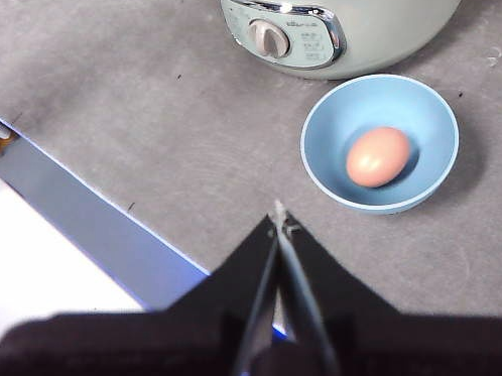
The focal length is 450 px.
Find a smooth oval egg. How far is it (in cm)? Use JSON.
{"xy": [378, 155], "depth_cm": 36.3}
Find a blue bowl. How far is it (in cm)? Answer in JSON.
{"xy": [365, 103], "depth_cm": 39.5}
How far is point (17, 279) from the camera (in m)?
0.445
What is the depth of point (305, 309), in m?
0.088
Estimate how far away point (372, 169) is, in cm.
36.2
